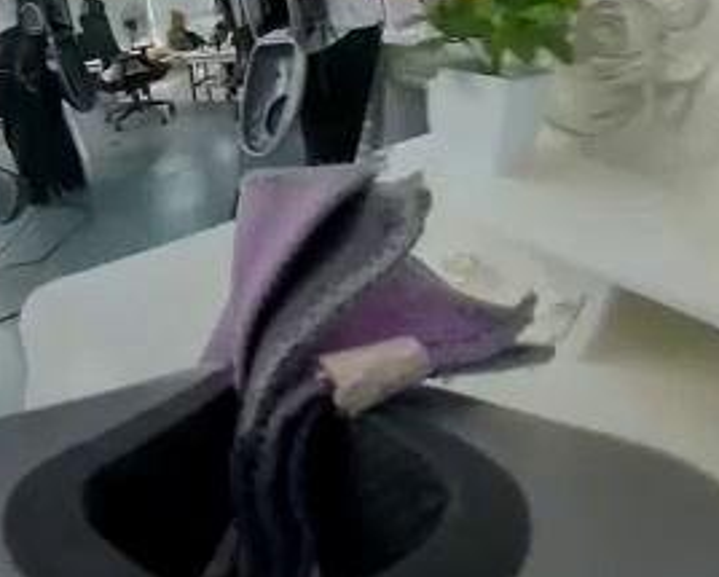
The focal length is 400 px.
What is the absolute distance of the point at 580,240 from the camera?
21.8 cm

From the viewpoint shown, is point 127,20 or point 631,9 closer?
point 631,9

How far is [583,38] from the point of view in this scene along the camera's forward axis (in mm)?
235

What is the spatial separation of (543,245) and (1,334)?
165.4 cm

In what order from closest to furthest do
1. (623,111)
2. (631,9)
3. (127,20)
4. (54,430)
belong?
(54,430) → (631,9) → (623,111) → (127,20)

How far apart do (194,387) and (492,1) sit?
248 mm

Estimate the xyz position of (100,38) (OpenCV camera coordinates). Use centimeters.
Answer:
(-217.1, -202.8, 249.3)

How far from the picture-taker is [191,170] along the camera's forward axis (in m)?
2.223

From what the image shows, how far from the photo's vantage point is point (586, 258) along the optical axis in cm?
21.0

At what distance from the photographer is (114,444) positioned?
6.5cm

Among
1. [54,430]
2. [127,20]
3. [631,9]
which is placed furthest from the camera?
[127,20]

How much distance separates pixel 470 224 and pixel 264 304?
201 millimetres

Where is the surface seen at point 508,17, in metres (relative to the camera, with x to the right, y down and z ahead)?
(0.097, -0.153, 0.204)

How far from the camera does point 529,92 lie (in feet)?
0.779

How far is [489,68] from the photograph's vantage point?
9.00 inches

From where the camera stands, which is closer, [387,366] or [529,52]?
[387,366]

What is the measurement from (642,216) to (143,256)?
0.390 metres

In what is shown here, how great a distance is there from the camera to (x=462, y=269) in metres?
0.282

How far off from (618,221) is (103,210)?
86.50 inches

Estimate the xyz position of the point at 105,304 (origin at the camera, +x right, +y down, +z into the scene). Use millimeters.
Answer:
(-198, 23, 289)

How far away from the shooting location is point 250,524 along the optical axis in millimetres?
103

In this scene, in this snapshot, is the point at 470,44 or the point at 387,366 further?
the point at 470,44

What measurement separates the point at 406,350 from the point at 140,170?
262.9 cm
